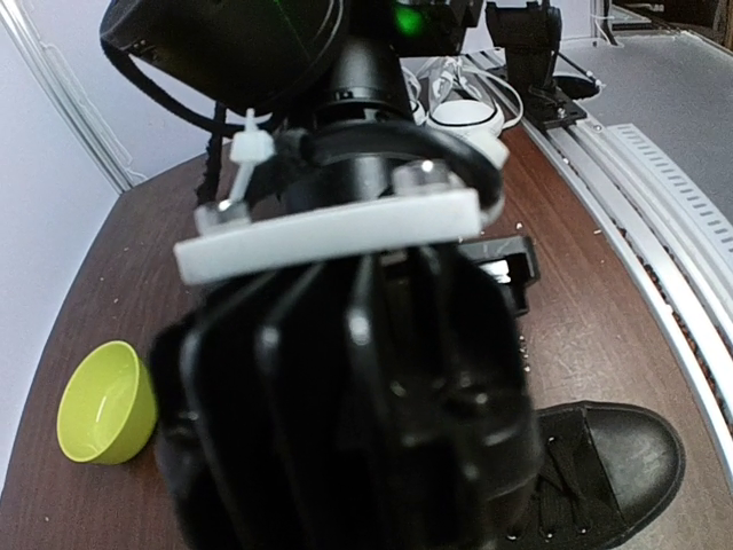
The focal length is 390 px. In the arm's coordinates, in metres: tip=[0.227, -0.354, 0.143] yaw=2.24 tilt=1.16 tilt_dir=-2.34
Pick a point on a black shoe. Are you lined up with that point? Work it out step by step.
Black shoe: pixel (612, 472)
Where the gripper would land if lowered vertically: (446, 526)
Gap right in the image: about 0.087 m
Gap up in the image: about 0.009 m
Image right, in the arm's axes = (cos(yaw), sin(yaw)) = (cos(2.24), sin(2.24)) = (-0.620, 0.784)
Image up, in the arm's axes = (-sin(yaw), cos(yaw)) = (-0.784, -0.620)
Move = gap right * image right + gap up * image up = 0.087 * (-0.620, 0.784) + 0.009 * (-0.784, -0.620) = (-0.061, 0.063) m
Target = tip + move = (0.227, -0.354) + (-0.061, 0.063) = (0.166, -0.291) m
Length of the move = sqrt((-0.061)^2 + 0.063^2) = 0.088 m
Lined up (within 0.02 m)? 0.088 >= 0.02, so no
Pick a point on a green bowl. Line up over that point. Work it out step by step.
Green bowl: pixel (108, 413)
Where the gripper would land if lowered vertically: (446, 526)
Gap right in the image: about -0.297 m
Gap up in the image: about 0.077 m
Image right, in the arm's axes = (cos(yaw), sin(yaw)) = (cos(2.24), sin(2.24)) = (-0.620, 0.784)
Image up, in the arm's axes = (-sin(yaw), cos(yaw)) = (-0.784, -0.620)
Move = gap right * image right + gap up * image up = -0.297 * (-0.620, 0.784) + 0.077 * (-0.784, -0.620) = (0.124, -0.281) m
Target = tip + move = (0.227, -0.354) + (0.124, -0.281) = (0.351, -0.635) m
Length of the move = sqrt(0.124^2 + (-0.281)^2) = 0.307 m
Lined up before moving (within 0.02 m)? 0.307 >= 0.02, so no
